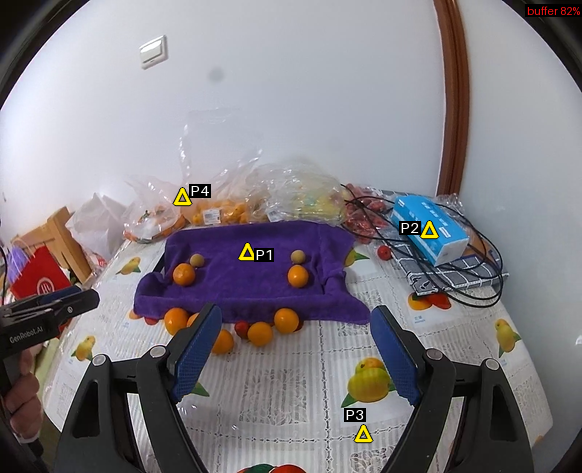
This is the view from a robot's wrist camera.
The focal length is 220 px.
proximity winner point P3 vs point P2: Point P3.
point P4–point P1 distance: 17.7 centimeters.
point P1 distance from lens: 44.1 centimeters.
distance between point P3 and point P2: 33.1 centimeters.
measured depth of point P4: 40.2 centimeters.
